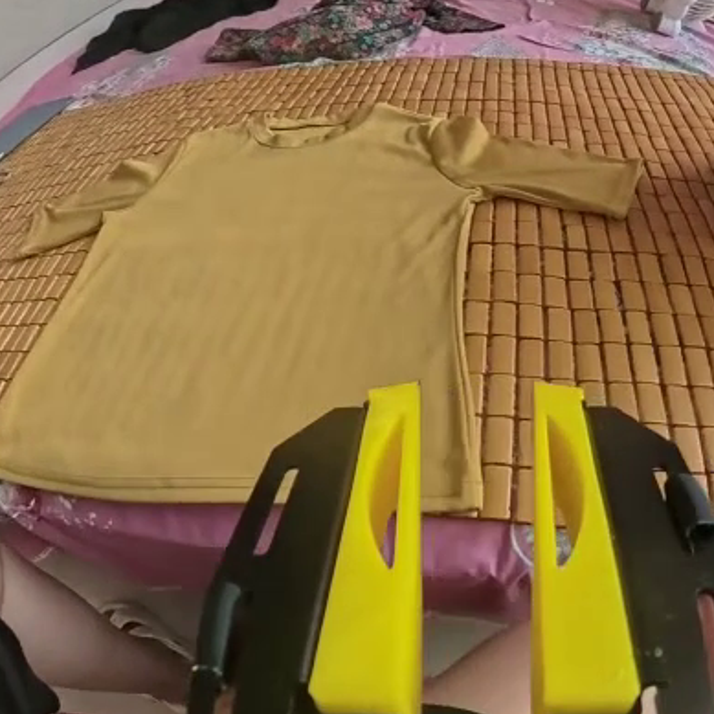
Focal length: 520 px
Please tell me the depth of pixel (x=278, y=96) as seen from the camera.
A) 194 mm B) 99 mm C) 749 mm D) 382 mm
C
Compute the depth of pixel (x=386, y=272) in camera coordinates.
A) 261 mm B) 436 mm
B
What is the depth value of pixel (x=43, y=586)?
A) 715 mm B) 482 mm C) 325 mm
B
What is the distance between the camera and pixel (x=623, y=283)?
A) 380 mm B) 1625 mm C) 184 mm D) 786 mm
A
